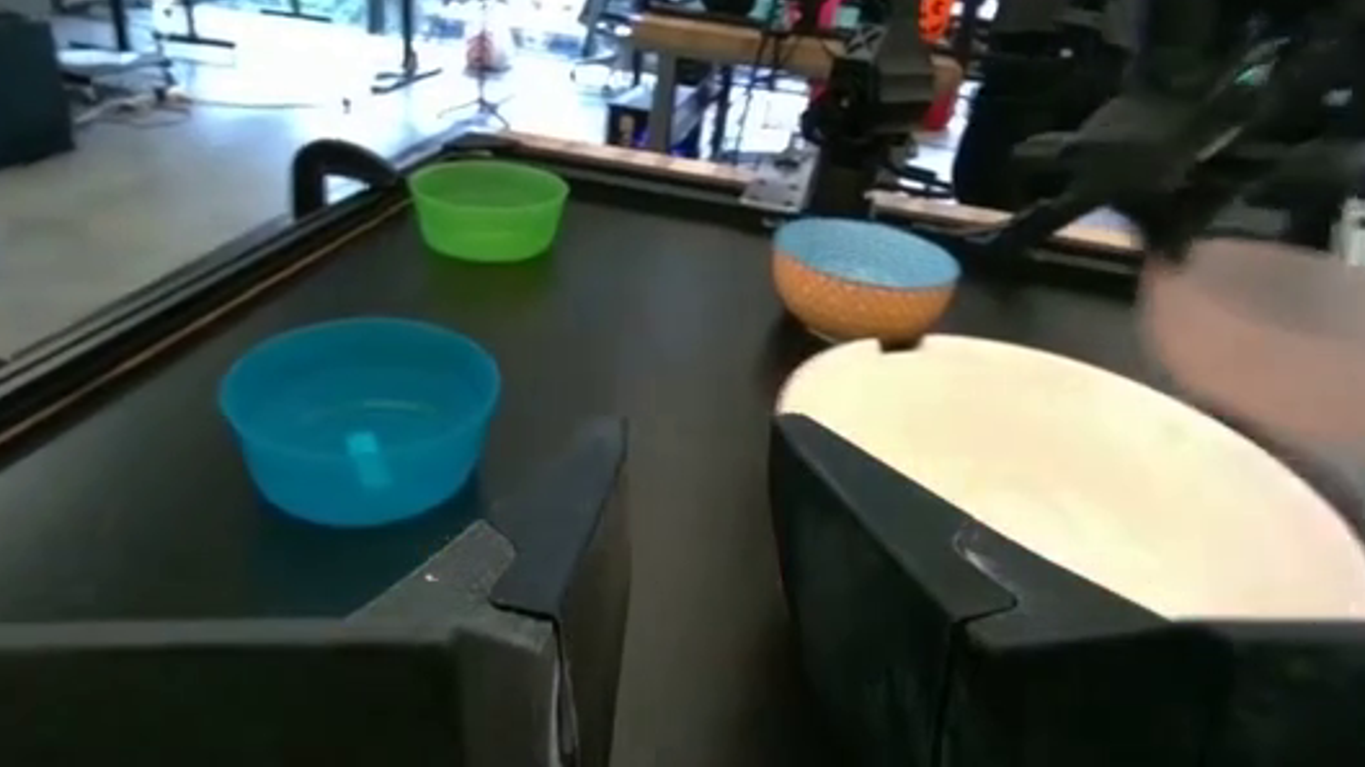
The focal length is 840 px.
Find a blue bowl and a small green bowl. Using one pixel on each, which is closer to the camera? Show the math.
Blue bowl: pixel (359, 401), depth ≈ 41.8 cm
Small green bowl: pixel (491, 228), depth ≈ 59.3 cm
Compare the depths: 41.8 < 59.3
Closer to the camera: blue bowl
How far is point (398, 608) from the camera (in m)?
0.060
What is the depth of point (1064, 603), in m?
0.061
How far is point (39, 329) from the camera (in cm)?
181.8
